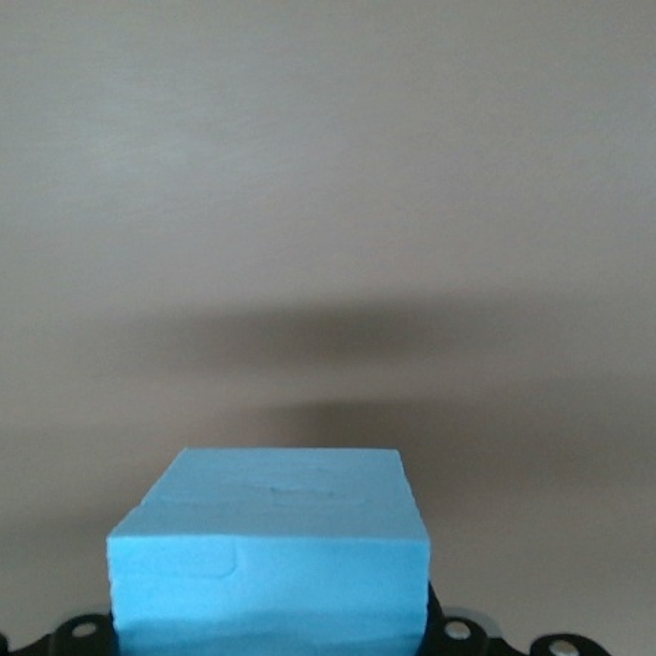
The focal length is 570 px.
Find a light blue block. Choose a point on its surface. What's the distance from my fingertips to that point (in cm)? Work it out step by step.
Where the fingertips would meet: at (287, 573), depth ≈ 16.4 cm
Light blue block: at (270, 565), depth ≈ 10.8 cm
Forward = object depth − fingertip depth = 10.8 − 16.4 = -5.6 cm
Right of the fingertips ≈ 0.0 cm
Down from the fingertips ≈ -2.3 cm
Distance = √(forward² + right² + down²) = √((-5.6)² + 0.0² + (-2.3)²) = 6.1 cm
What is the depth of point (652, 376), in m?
0.29
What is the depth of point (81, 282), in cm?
25.0
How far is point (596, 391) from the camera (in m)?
0.29
